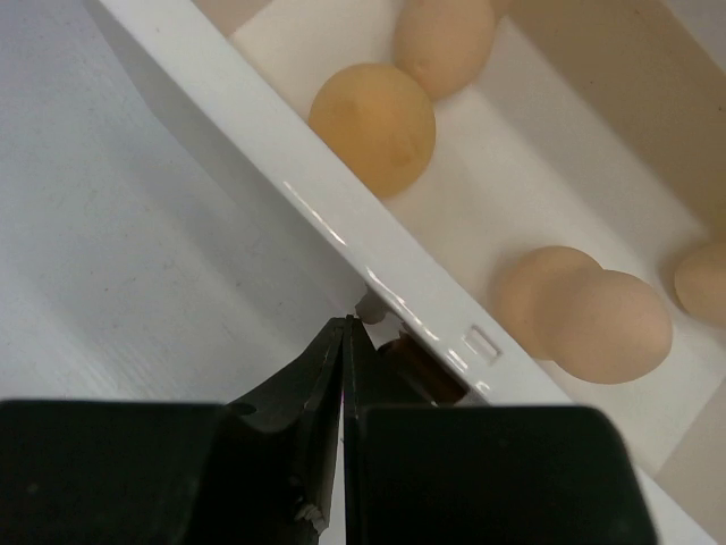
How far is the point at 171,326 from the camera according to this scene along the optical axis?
11.25 inches

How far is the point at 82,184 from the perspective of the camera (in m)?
0.282

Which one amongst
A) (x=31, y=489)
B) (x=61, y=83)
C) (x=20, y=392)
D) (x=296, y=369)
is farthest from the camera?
(x=61, y=83)

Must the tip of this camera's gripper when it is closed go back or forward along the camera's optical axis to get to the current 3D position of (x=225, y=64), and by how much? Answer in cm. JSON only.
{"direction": "back", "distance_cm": 4.3}

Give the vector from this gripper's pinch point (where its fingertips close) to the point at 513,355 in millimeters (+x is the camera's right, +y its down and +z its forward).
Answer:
(44, 3, -36)

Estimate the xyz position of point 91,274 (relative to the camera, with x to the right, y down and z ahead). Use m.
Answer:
(-0.172, -0.003, 0.278)

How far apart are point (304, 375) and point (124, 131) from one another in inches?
10.68

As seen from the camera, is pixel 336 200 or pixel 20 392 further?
pixel 20 392

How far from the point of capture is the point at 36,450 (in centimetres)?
3.2

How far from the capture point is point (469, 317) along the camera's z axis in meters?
0.112

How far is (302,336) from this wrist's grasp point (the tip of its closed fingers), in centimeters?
15.9

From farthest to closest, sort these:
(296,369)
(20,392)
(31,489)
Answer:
(20,392), (296,369), (31,489)

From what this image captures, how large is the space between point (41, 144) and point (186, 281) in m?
0.125

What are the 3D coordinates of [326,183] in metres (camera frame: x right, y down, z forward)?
(-0.009, -0.023, 0.109)

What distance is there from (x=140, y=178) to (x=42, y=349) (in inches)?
4.78

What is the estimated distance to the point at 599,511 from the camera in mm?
29

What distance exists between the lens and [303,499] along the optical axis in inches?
2.48

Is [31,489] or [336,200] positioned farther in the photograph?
[336,200]

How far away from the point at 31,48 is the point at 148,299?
7.03 inches

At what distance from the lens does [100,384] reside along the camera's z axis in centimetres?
27.3

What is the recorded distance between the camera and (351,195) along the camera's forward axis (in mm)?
110

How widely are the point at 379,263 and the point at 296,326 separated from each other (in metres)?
0.203

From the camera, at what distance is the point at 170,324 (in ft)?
0.937

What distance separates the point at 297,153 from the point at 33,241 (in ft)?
0.824

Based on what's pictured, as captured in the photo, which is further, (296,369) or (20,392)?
(20,392)

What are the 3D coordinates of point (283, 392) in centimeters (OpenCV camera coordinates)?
(-1.5, 2.2, 8.5)

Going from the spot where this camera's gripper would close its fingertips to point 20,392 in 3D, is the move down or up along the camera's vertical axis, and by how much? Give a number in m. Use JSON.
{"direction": "down", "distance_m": 0.051}
